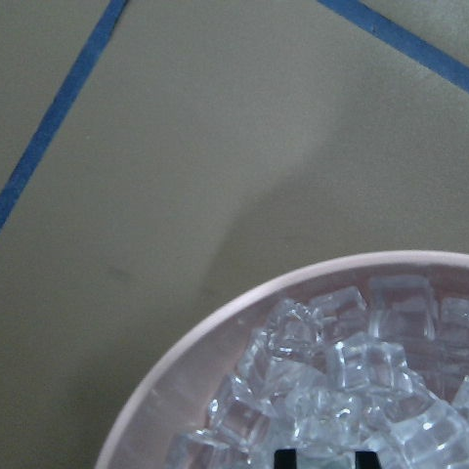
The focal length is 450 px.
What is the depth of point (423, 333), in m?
0.174
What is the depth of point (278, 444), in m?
0.173
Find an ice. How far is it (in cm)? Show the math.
Location: (343, 310)
Edge pixels: (322, 321), (366, 303)
Size in the image = sqrt((366 - 322)**2 + (321 - 303)**2) = 48 px
True size ~ 1.8 cm
Distance = focal length * true size / size in the image = 450 * 1.8 / 48 = 16.9 cm
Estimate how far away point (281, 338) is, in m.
0.178
